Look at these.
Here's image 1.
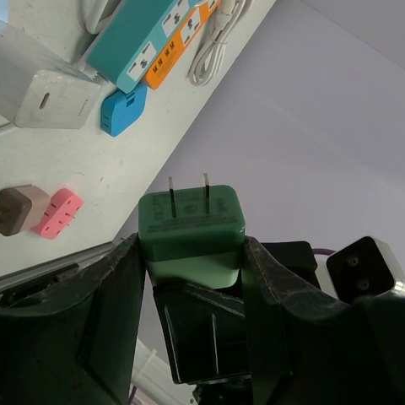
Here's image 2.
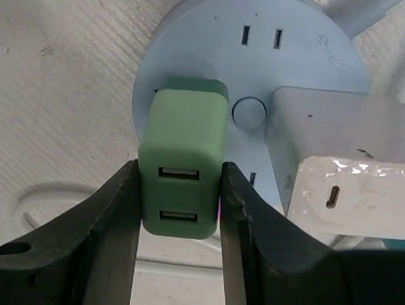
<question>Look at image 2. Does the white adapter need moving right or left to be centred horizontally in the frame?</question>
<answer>left</answer>
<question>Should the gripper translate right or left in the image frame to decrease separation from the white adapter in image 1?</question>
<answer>left</answer>
